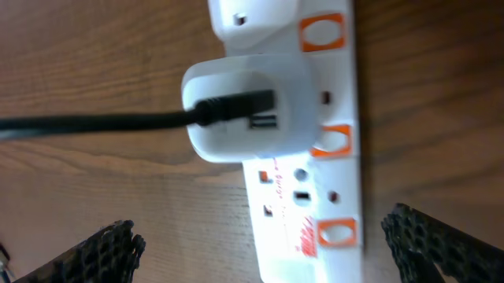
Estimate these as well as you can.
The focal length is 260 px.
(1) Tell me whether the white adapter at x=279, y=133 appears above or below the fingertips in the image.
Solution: above
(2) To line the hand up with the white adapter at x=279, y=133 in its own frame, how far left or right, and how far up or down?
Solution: right by 1.2 cm, then up by 2.9 cm
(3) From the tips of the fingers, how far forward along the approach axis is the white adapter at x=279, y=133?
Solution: 2.8 cm
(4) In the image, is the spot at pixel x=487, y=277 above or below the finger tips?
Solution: below
